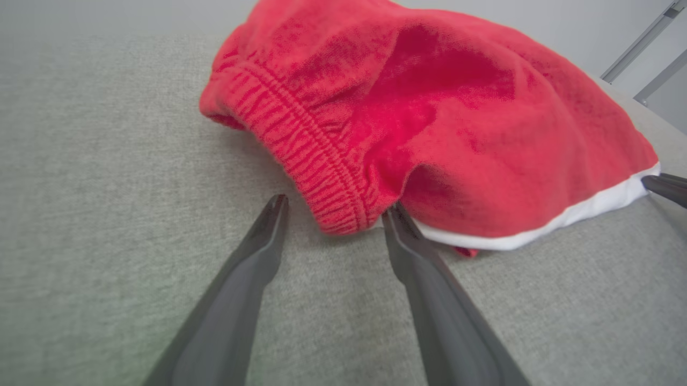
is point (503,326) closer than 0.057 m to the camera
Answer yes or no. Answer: No
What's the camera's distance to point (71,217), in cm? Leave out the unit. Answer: 9.4
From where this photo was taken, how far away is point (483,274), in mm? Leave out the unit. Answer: 117
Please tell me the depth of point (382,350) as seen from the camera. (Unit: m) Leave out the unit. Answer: 0.091
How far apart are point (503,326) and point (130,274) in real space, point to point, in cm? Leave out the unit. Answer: 14.2
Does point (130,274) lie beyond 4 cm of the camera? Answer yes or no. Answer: Yes
